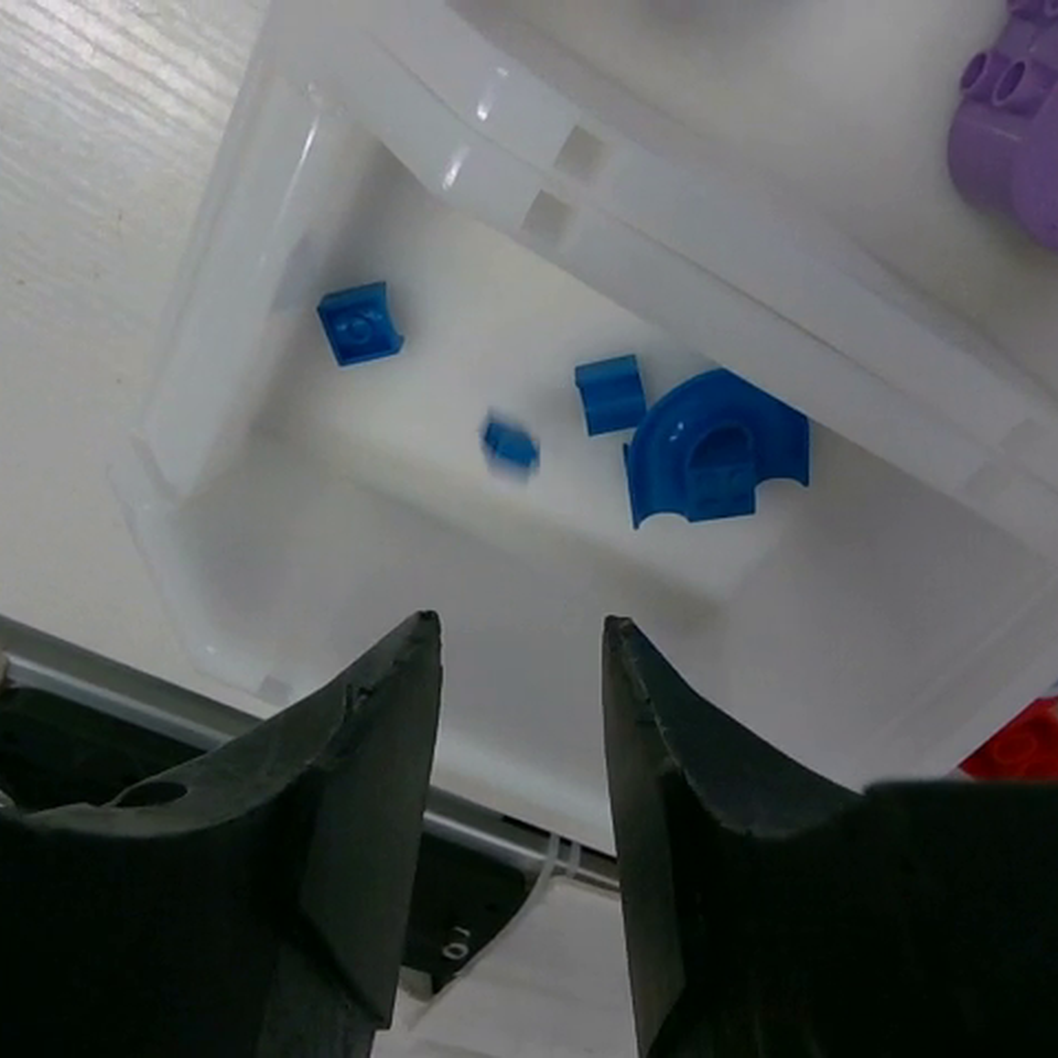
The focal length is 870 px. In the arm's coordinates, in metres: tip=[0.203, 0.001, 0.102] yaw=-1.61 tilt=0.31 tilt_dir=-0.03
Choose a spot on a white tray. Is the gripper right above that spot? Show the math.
White tray: at (232, 285)
Going straight down, the gripper lands at: (532, 406)
Offset right in the image ≈ -0.059 m
Offset up in the image ≈ 0.044 m
Image right, in the arm's axes = (cos(yaw), sin(yaw)) = (cos(-1.61), sin(-1.61)) = (-0.039, -0.999)
Image up, in the arm's axes = (-sin(yaw), cos(yaw)) = (0.999, -0.039)
Move = offset right * image right + offset up * image up = -0.059 * (-0.039, -0.999) + 0.044 * (0.999, -0.039) = (0.046, 0.057) m
Target = tip + move = (0.203, 0.001) + (0.046, 0.057) = (0.249, 0.058) m
Length of the move = sqrt(0.046^2 + 0.057^2) = 0.073 m
Lined up (within 0.02 m)? 0.073 >= 0.02, so no
